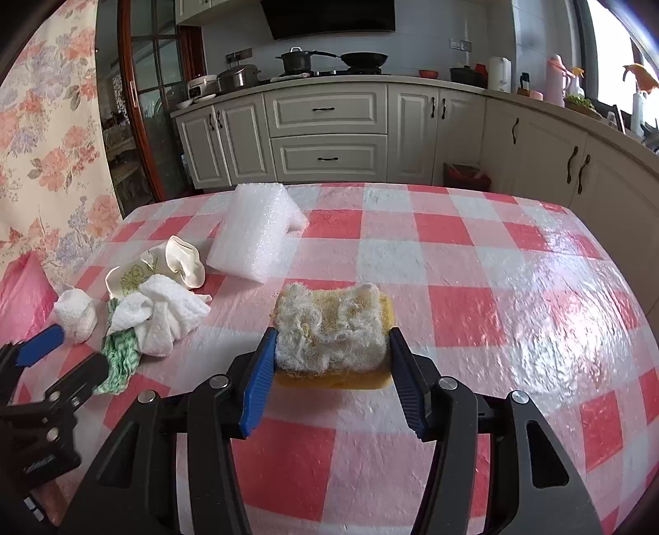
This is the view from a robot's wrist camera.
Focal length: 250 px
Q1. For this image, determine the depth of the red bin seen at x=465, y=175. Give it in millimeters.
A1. About 1169 mm from the camera.

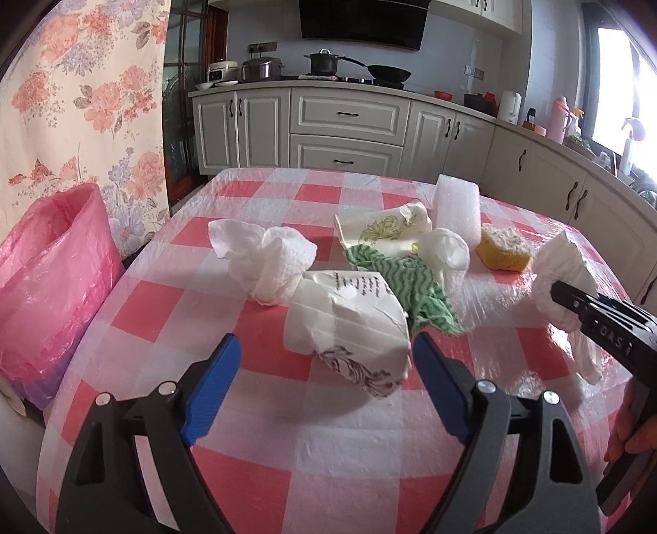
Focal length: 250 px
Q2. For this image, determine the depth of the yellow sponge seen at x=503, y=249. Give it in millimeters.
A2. About 217 mm from the camera.

